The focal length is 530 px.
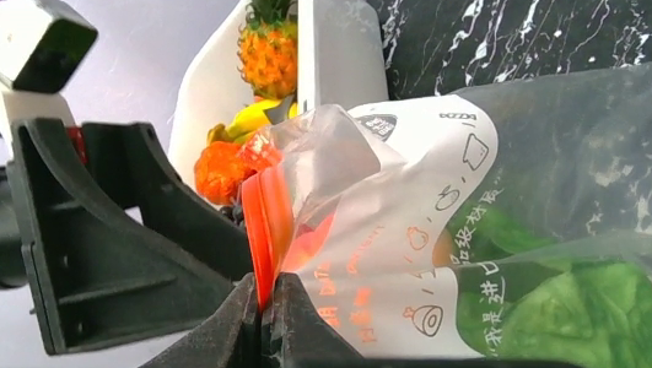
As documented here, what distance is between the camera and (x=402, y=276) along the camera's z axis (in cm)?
16.5

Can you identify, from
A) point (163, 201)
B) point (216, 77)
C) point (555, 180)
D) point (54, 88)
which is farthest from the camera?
point (216, 77)

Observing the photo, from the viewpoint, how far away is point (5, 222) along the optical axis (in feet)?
0.794

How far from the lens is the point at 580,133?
409 millimetres

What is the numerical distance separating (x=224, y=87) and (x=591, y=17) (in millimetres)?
503

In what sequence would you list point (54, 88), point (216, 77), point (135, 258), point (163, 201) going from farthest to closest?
point (216, 77) > point (163, 201) > point (54, 88) > point (135, 258)

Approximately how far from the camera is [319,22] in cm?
53.3

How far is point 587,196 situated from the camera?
0.384 metres

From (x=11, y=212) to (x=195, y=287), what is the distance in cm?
10.2

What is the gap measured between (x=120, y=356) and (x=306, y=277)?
2.544 feet

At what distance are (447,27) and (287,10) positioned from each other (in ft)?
0.651

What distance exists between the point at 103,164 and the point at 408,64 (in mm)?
421

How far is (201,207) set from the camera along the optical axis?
0.973 ft

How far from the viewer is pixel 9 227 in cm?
24.2

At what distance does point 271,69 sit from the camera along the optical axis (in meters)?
0.658

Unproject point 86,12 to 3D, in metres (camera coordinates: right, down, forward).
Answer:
(-0.341, -0.243, 0.752)

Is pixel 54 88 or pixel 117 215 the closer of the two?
pixel 117 215

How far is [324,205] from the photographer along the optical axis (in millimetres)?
145

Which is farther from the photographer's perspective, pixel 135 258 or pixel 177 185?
pixel 177 185

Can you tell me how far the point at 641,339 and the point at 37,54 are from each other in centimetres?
31.4

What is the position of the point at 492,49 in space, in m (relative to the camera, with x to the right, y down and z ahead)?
(0.156, -0.126, 0.521)

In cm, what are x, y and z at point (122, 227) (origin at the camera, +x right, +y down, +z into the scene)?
(-8.5, 1.8, 21.7)

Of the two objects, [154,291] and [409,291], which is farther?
[154,291]
